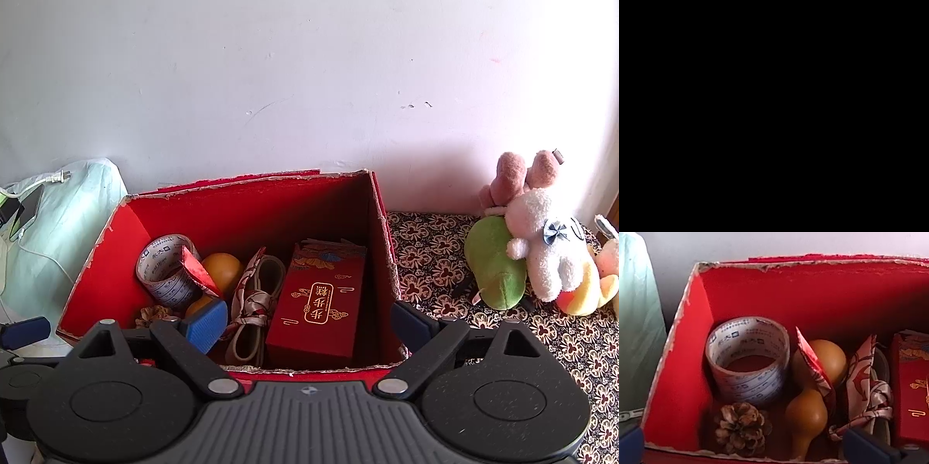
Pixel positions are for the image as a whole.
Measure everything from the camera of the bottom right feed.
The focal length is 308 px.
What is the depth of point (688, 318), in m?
0.261
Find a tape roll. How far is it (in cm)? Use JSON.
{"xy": [748, 363], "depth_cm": 36.3}
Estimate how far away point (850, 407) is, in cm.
26.7
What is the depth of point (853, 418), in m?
0.254
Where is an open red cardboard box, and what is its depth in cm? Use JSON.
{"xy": [820, 294], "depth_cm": 29.8}
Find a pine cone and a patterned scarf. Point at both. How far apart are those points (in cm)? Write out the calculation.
Pine cone: pixel (742, 428), depth: about 26.9 cm
Patterned scarf: pixel (866, 393), depth: about 25.9 cm
Offset across the image: about 11.5 cm
Depth offset = 26.9 - 25.9 = 1.0 cm
Distance = sqrt(offset across the image^2 + depth offset^2) = sqrt(11.5^2 + 1.0^2) = 11.5 cm
